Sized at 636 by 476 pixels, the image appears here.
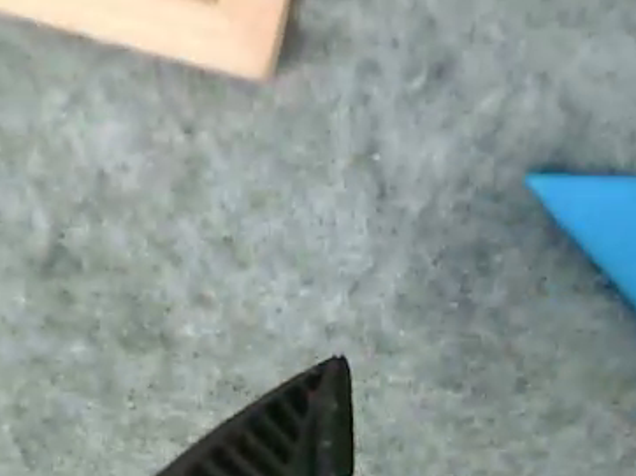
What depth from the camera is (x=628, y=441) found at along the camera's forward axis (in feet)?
0.48

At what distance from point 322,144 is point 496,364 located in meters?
0.05

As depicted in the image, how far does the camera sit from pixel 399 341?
146mm

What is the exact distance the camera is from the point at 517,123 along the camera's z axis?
13.5cm

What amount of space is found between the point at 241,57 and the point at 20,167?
4.5cm

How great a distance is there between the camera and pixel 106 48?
137mm

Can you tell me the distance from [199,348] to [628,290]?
7.8cm

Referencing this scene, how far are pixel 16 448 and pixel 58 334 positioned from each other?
0.03 meters

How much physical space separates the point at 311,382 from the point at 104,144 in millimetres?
55

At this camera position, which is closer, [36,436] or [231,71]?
[231,71]

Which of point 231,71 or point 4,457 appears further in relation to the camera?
point 4,457

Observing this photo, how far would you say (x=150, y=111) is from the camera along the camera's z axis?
139 millimetres

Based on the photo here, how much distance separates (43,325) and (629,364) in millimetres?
108

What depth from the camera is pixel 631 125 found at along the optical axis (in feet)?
0.44

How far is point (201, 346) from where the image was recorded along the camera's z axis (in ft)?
0.49

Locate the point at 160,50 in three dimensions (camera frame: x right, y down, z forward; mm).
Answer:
(-24, -29, 129)

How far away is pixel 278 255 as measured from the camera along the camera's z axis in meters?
0.14

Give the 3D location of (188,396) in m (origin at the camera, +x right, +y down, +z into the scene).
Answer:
(-0.024, 0.030, 0.152)

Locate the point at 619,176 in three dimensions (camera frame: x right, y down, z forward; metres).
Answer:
(0.051, -0.011, 0.130)

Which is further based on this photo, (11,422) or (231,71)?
(11,422)

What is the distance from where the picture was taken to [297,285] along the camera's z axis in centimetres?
14.5
